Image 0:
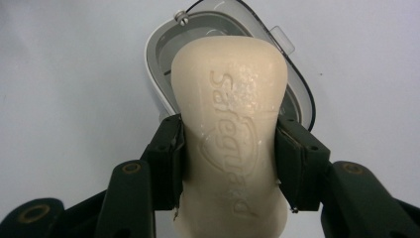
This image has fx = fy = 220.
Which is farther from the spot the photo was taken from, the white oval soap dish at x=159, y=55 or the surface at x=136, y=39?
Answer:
surface at x=136, y=39
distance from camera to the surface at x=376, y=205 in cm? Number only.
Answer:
5.2
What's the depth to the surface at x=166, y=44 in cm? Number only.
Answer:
15.6
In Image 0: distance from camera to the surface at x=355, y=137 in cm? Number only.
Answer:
19.3
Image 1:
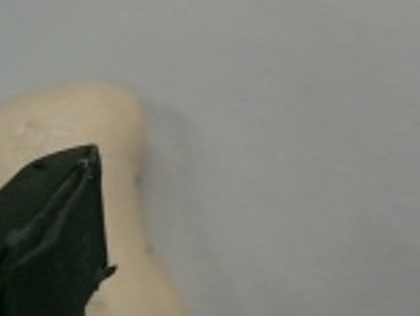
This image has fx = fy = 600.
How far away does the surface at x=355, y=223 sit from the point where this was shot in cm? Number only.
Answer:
17.4
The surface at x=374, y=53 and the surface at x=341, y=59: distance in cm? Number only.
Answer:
1.2
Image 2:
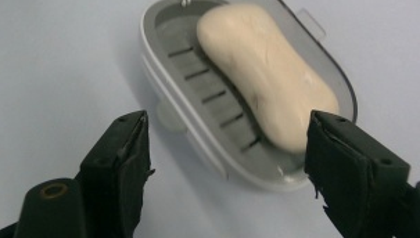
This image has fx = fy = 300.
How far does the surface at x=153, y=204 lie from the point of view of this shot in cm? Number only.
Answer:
18.8
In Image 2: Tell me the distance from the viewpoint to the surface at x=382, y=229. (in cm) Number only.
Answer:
7.2
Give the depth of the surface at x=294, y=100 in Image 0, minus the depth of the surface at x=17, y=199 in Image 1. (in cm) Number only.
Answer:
7.5
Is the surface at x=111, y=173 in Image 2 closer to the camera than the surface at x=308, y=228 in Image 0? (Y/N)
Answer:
Y
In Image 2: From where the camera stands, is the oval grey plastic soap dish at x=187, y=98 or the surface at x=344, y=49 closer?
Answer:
oval grey plastic soap dish at x=187, y=98
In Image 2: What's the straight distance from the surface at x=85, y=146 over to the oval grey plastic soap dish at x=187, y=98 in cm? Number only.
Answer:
8.4
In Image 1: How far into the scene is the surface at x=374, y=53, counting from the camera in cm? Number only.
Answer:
20.1
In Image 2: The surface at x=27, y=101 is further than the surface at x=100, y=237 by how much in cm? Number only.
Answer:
12.9
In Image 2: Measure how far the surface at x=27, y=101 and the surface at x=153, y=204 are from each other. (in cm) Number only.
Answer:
11.1
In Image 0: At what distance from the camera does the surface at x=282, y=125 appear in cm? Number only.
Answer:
8.9
